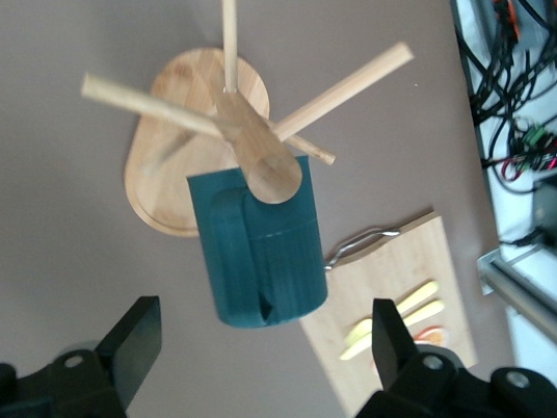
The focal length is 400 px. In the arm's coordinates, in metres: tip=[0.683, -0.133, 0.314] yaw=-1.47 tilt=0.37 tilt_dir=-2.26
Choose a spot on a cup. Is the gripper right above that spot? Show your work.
Cup: at (261, 246)
Where the gripper would land: (243, 255)
Gap right in the image ≈ 0.009 m
Gap up in the image ≈ 0.004 m
Image right, in the arm's axes = (cos(yaw), sin(yaw)) = (cos(-1.47), sin(-1.47)) = (0.101, -0.995)
Image up, in the arm's axes = (-sin(yaw), cos(yaw)) = (0.995, 0.101)
Move = gap right × image right + gap up × image up = 0.009 × (0.101, -0.995) + 0.004 × (0.995, 0.101) = (0.005, -0.009) m
New position = tip + move = (0.683, -0.133) + (0.005, -0.009) = (0.688, -0.142) m
Length of the move = √(0.005² + (-0.009)²) = 0.010 m
Lined up (within 0.02 m)? 0.010 < 0.02, so yes
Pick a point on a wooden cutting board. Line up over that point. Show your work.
Wooden cutting board: at (397, 264)
Where the gripper would land: (243, 255)
Gap right in the image ≈ 0.248 m
Gap up in the image ≈ -0.207 m
Image right, in the arm's axes = (cos(yaw), sin(yaw)) = (cos(-1.47), sin(-1.47)) = (0.101, -0.995)
Image up, in the arm's axes = (-sin(yaw), cos(yaw)) = (0.995, 0.101)
Move = gap right × image right + gap up × image up = 0.248 × (0.101, -0.995) + (-0.207) × (0.995, 0.101) = (-0.181, -0.268) m
New position = tip + move = (0.683, -0.133) + (-0.181, -0.268) = (0.502, -0.401) m
Length of the move = √((-0.181)² + (-0.268)²) = 0.323 m
Lined up before moving (within 0.02 m)? 0.323 ≥ 0.02, so no
